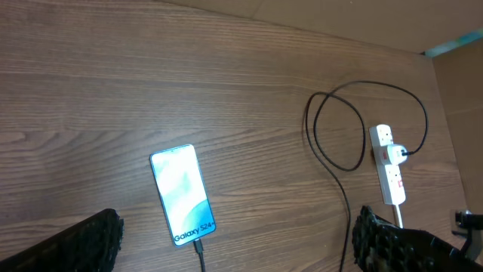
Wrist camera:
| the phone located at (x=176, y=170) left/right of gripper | left |
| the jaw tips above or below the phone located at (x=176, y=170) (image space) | below |
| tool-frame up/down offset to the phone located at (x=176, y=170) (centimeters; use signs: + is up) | -16 |
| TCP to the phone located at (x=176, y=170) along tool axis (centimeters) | 28 |
